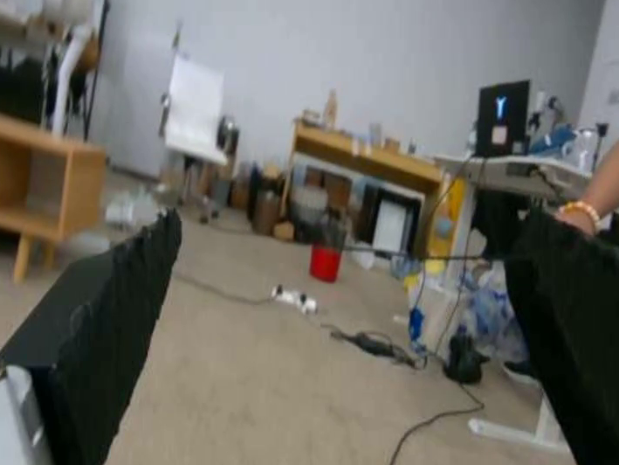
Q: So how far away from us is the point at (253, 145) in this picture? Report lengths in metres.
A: 4.531 m.
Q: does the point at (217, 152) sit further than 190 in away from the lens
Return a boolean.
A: False
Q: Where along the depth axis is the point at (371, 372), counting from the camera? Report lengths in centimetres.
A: Roughly 165.0 cm.
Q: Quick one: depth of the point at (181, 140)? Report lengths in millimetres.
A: The camera is 3167 mm from the point at (181, 140).
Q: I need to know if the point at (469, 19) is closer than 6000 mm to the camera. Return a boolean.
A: True
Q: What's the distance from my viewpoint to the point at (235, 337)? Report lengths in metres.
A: Close to 1.607 m.
